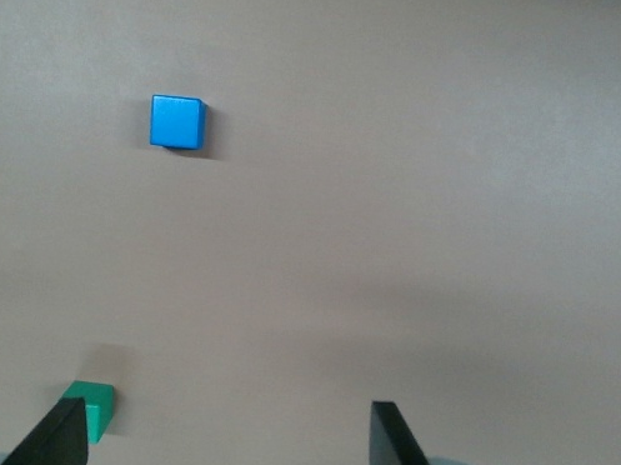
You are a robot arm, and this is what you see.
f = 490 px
Query: Verify: width of the blue block > 100 mm?
Result: no
Query: What depth would a depth sensor at the camera report for the blue block, in mm? Leave out the unit.
Result: 486
